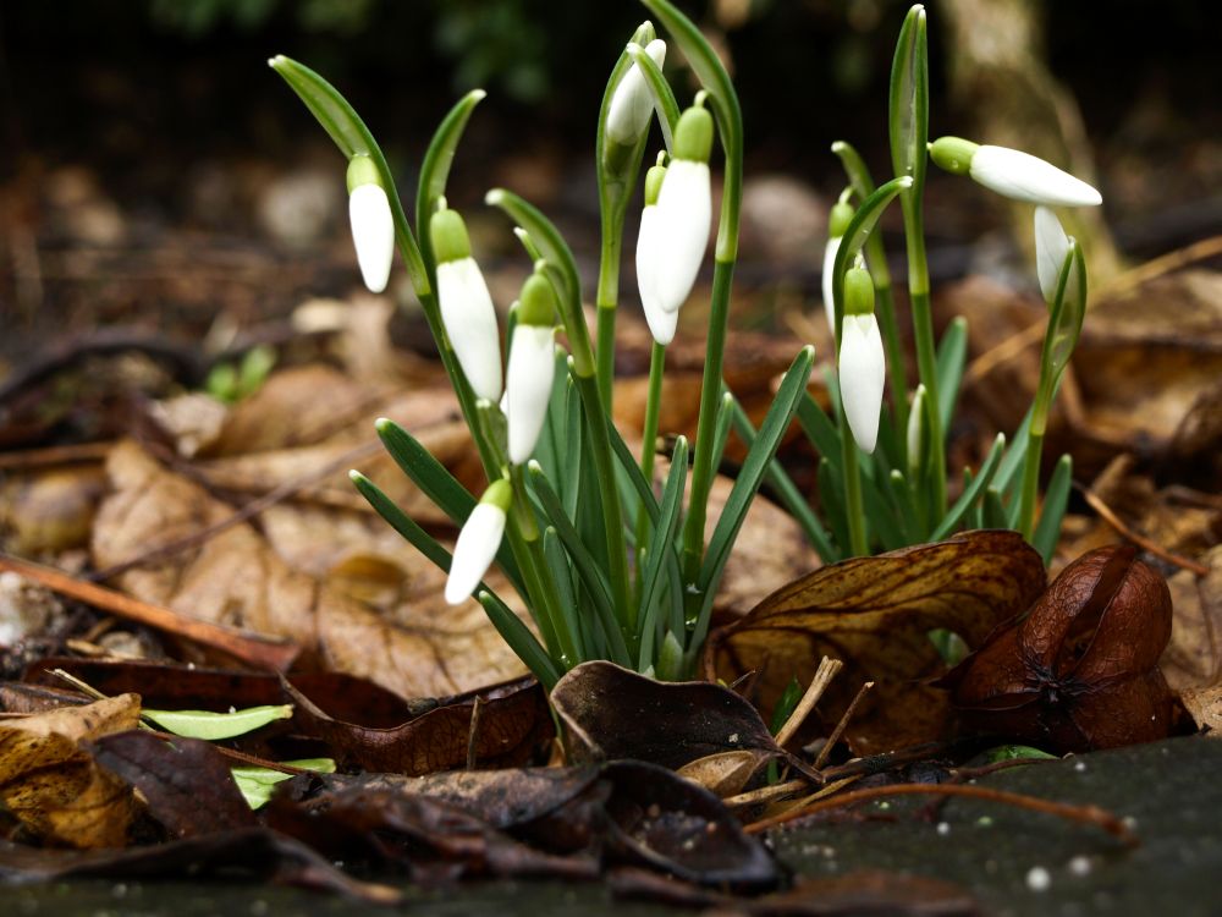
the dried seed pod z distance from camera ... 0.365 m
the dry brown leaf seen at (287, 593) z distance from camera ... 0.473 m
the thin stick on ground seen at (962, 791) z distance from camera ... 0.318 m
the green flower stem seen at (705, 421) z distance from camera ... 0.356 m
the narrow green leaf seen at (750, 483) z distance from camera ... 0.366 m
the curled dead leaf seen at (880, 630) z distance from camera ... 0.390 m
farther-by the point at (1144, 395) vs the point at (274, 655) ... 0.128 m
